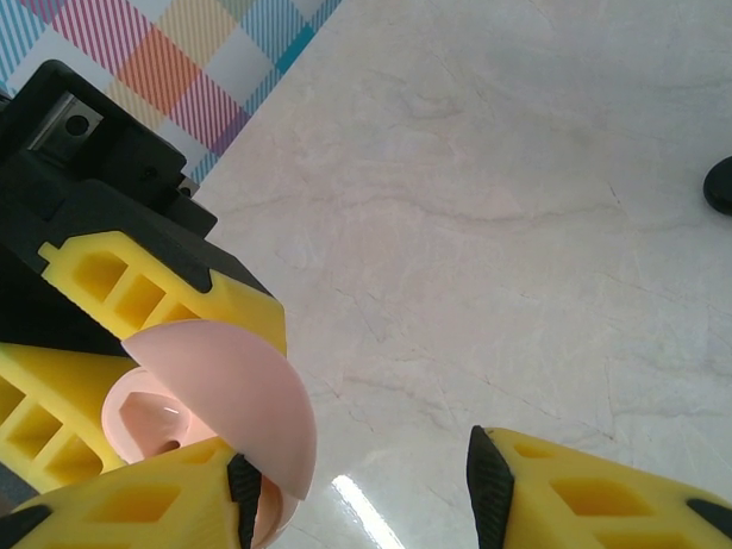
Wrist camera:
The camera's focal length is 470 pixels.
Q: depth from camera for the surface at (256, 501)
A: The depth is 89mm.
Q: depth from camera for the surface at (261, 27)
A: The depth is 716mm.
Q: depth from camera for the surface at (474, 276)
A: The depth is 433mm.
Q: depth from camera for the surface at (499, 474)
A: The depth is 73mm.
